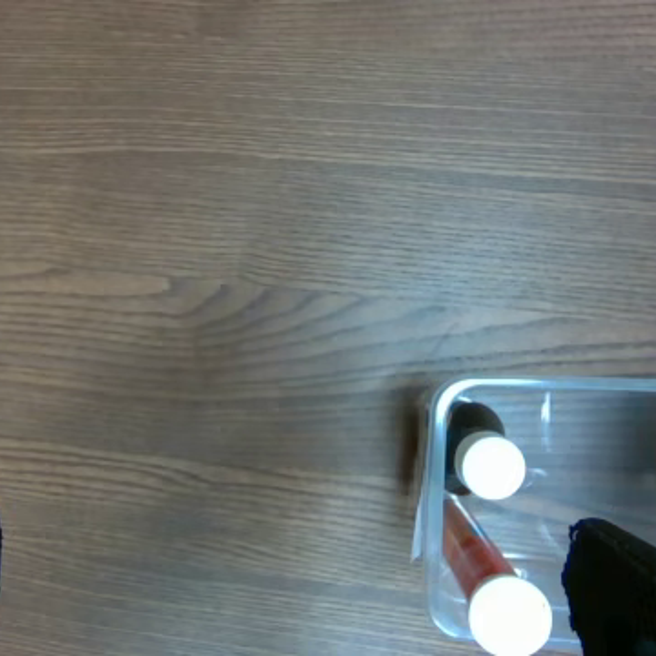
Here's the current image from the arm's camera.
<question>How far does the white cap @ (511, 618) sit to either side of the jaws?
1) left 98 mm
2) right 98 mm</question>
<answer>2</answer>
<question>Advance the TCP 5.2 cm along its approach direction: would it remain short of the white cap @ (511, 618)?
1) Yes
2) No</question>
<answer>1</answer>
